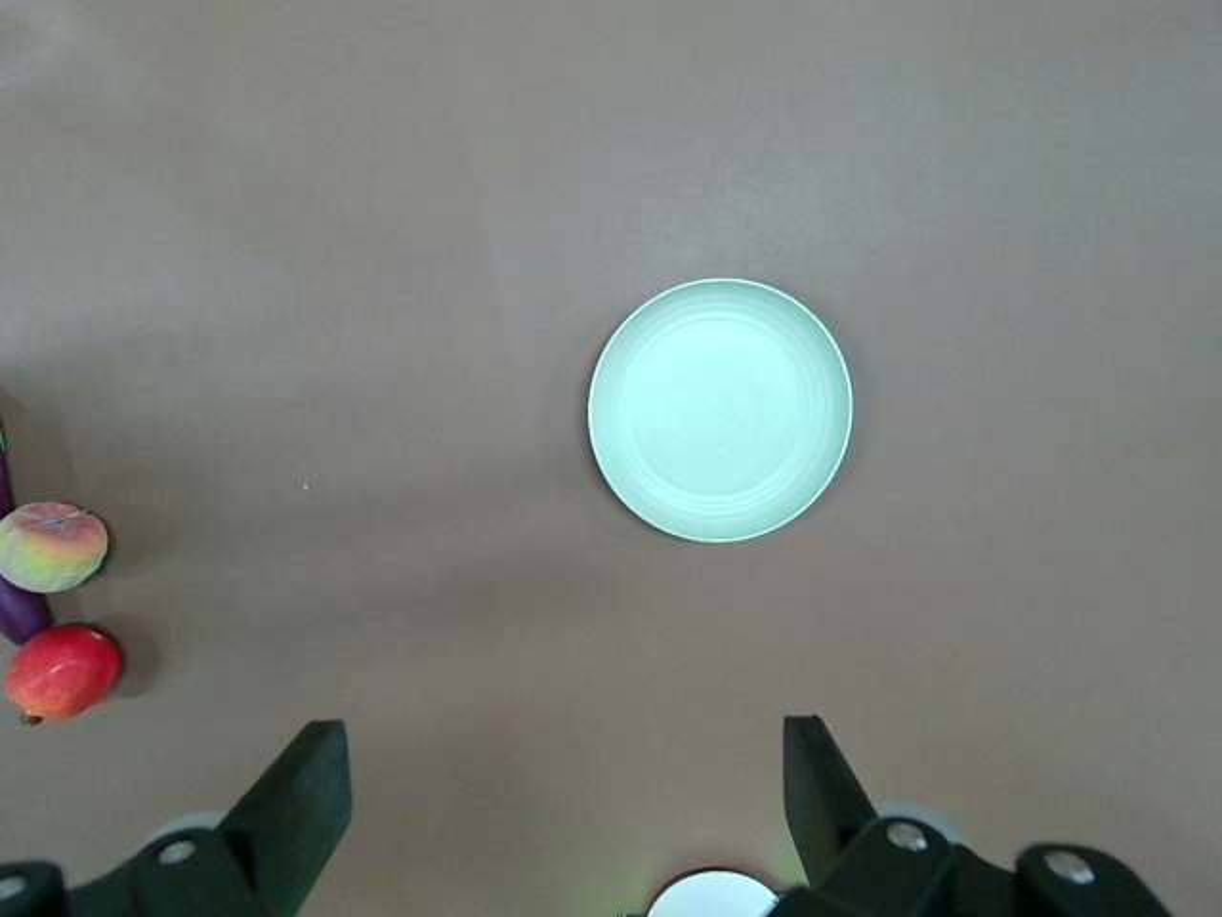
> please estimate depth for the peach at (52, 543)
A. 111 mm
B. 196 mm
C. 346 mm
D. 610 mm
D
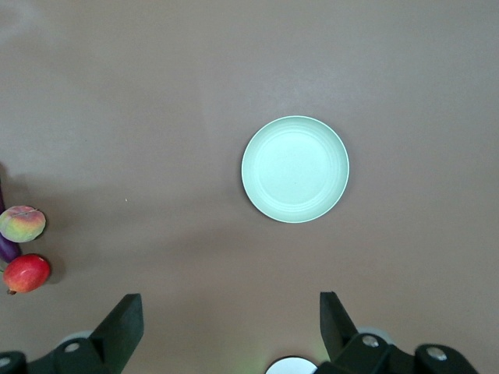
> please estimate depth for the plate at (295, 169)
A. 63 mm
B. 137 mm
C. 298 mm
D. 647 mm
D
